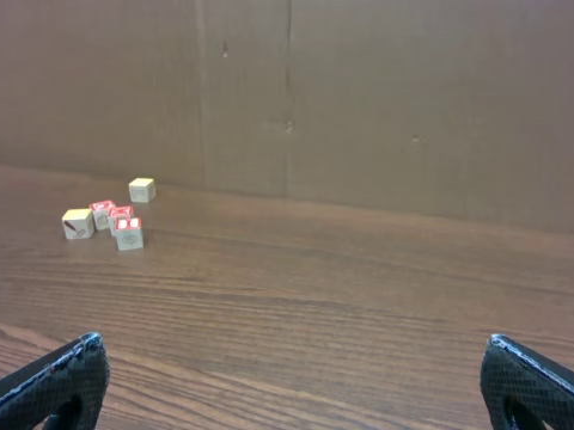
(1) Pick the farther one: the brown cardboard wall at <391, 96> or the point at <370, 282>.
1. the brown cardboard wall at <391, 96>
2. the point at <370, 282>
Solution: 1
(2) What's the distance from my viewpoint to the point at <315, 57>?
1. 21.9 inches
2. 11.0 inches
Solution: 1
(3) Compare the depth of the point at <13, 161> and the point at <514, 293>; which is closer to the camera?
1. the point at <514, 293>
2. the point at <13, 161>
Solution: 1
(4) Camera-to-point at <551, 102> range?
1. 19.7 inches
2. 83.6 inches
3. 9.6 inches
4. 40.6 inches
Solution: 1
